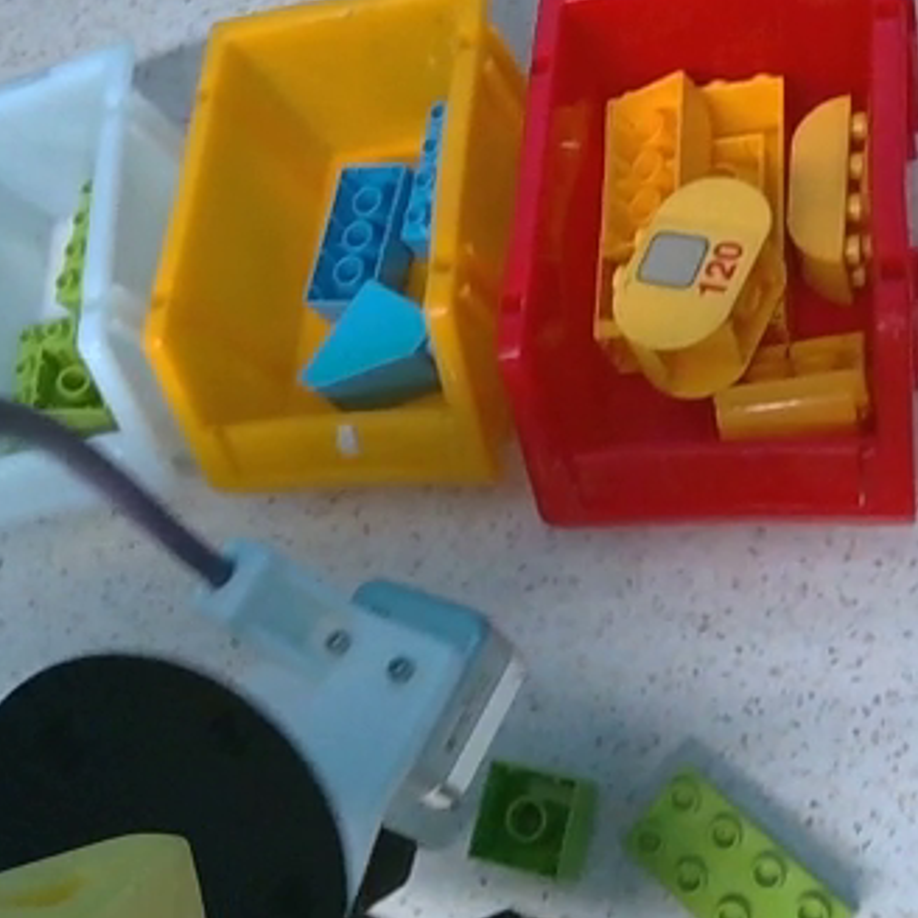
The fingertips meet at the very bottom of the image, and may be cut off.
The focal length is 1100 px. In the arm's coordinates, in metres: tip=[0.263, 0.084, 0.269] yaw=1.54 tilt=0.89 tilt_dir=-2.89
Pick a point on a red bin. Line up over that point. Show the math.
Red bin: pixel (715, 479)
Going straight down, the gripper lands at: (868, 909)
Error right in the picture ≈ -0.030 m
Error up in the picture ≈ 0.124 m
Picture right, in the arm's axes = (cos(yaw), sin(yaw)) = (cos(1.54), sin(1.54)) = (0.031, 1.000)
Picture up, in the arm's axes = (-sin(yaw), cos(yaw)) = (-1.000, 0.031)
Move = error right × picture right + error up × picture up = -0.030 × (0.031, 1.000) + 0.124 × (-1.000, 0.031) = (-0.125, -0.026) m
Goal = tip + move = (0.263, 0.084) + (-0.125, -0.026) = (0.138, 0.058) m
Length of the move = √((-0.125)² + (-0.026)²) = 0.128 m
Already lined up (within 0.02 m)? 0.128 ≥ 0.02, so no
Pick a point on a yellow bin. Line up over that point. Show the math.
Yellow bin: pixel (267, 429)
Going straight down, the gripper lands at: (868, 909)
Error right in the picture ≈ -0.191 m
Error up in the picture ≈ 0.163 m
Picture right, in the arm's axes = (cos(yaw), sin(yaw)) = (cos(1.54), sin(1.54)) = (0.031, 1.000)
Picture up, in the arm's axes = (-sin(yaw), cos(yaw)) = (-1.000, 0.031)
Move = error right × picture right + error up × picture up = -0.191 × (0.031, 1.000) + 0.163 × (-1.000, 0.031) = (-0.169, -0.186) m
Goal = tip + move = (0.263, 0.084) + (-0.169, -0.186) = (0.094, -0.102) m
Length of the move = √((-0.169)² + (-0.186)²) = 0.251 m
Already lined up (within 0.02 m)? 0.251 ≥ 0.02, so no
